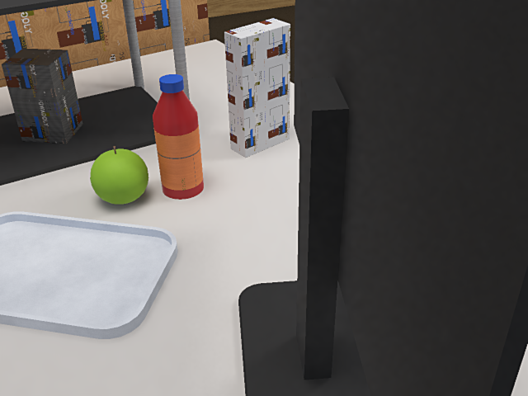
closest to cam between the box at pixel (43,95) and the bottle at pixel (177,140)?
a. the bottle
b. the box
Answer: a
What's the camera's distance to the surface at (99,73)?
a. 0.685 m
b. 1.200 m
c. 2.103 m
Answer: b
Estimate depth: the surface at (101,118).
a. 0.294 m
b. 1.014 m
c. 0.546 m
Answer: b
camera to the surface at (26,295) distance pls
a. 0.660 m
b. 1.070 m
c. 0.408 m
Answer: a
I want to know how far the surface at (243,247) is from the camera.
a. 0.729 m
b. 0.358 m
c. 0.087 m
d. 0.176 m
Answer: a
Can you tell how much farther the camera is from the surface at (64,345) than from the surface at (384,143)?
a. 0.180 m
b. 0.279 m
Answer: b
